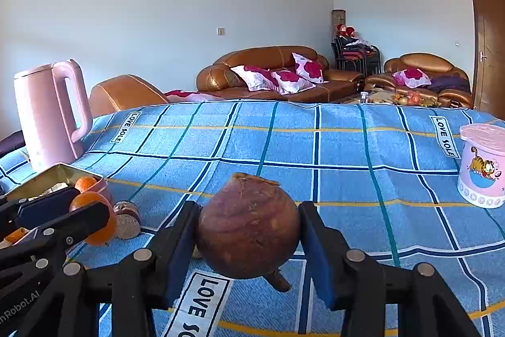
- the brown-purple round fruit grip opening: 0.044 m.
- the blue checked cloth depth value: 0.335 m.
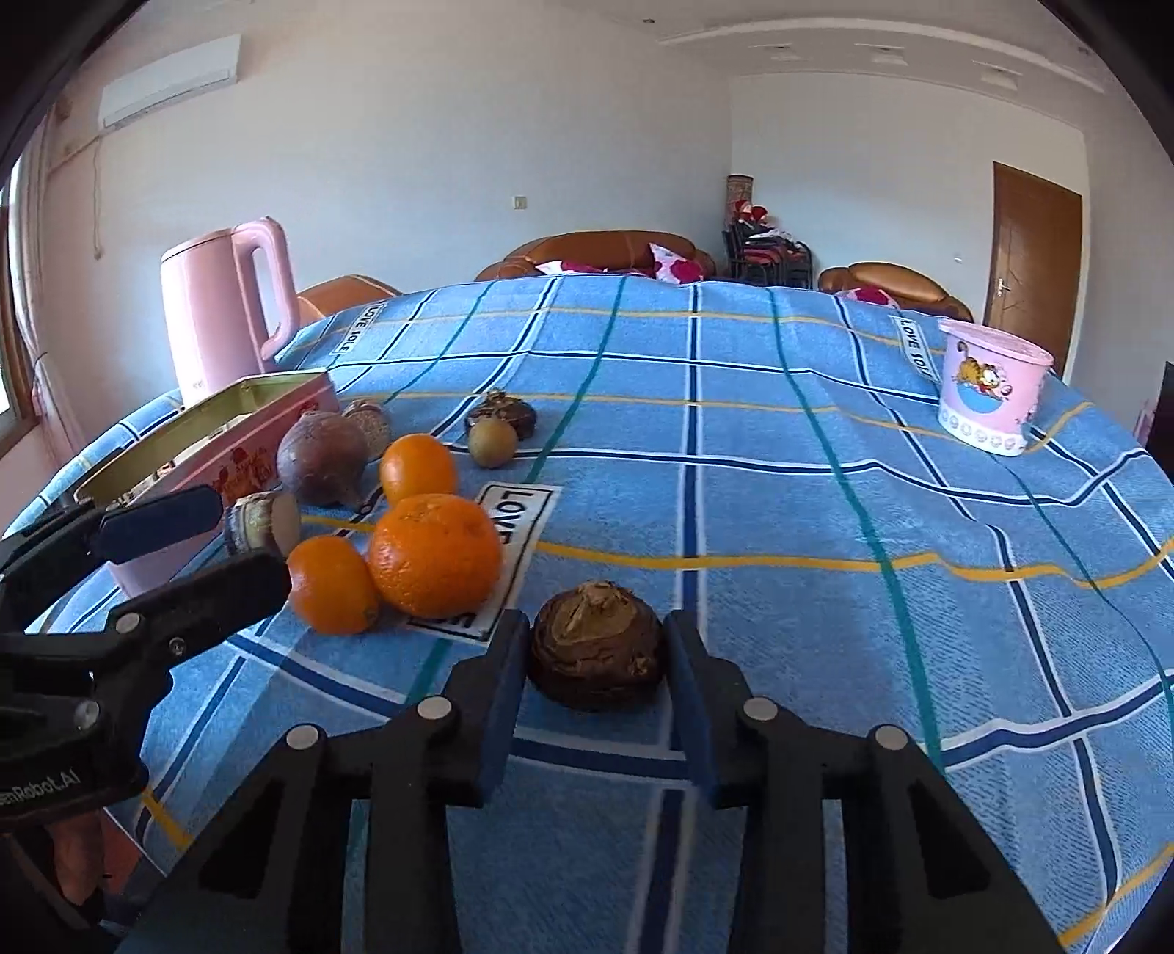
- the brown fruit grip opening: 0.032 m.
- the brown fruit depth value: 0.103 m.
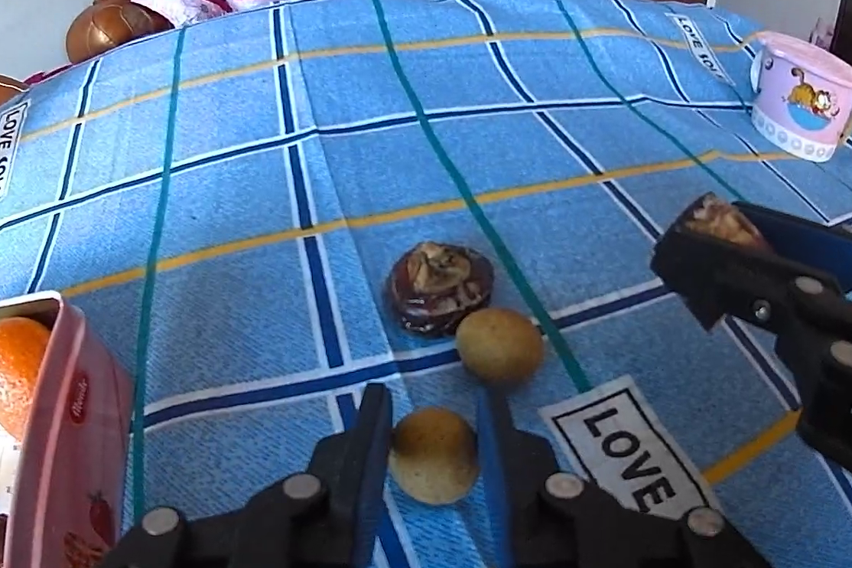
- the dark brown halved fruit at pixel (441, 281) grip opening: 0.037 m.
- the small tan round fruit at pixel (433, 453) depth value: 0.114 m.
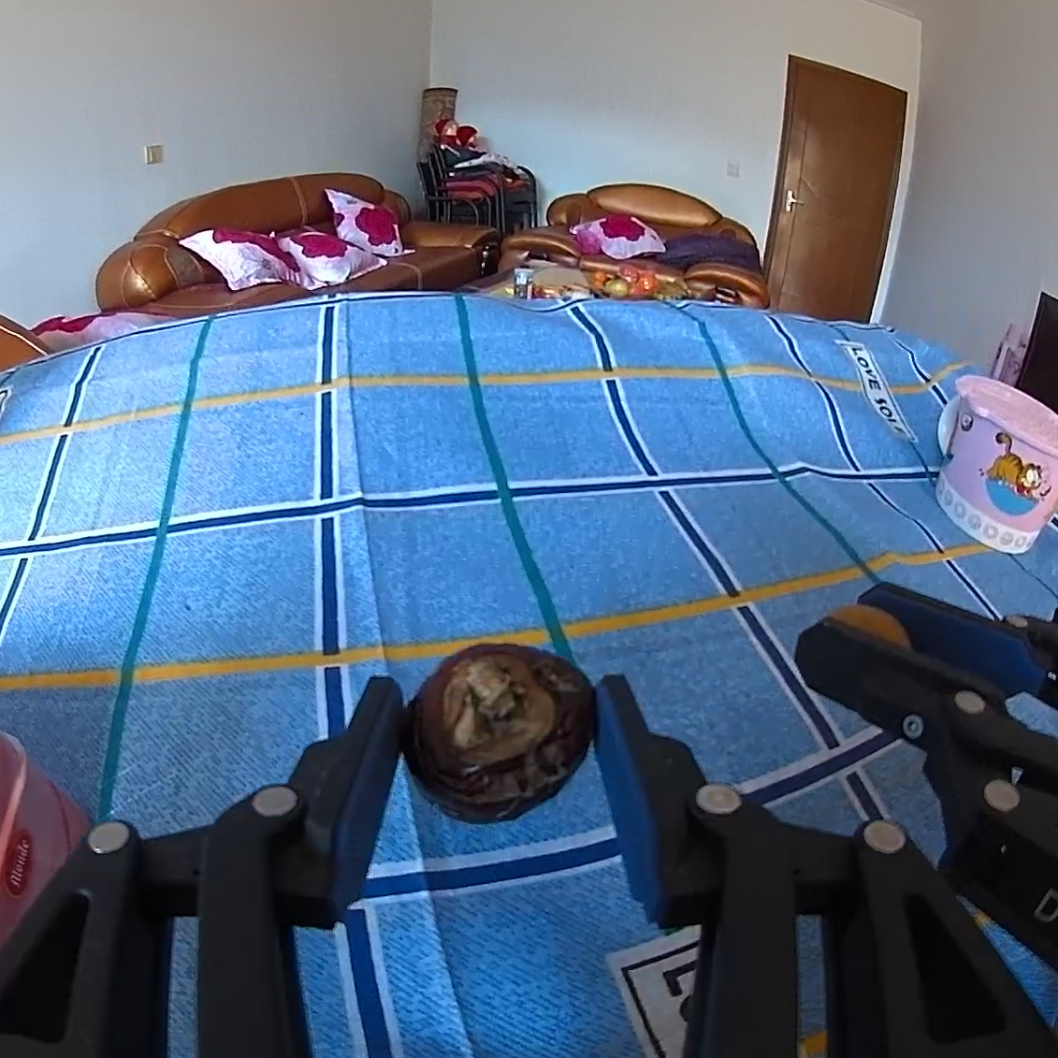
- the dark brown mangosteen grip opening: 0.035 m.
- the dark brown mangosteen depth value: 0.105 m.
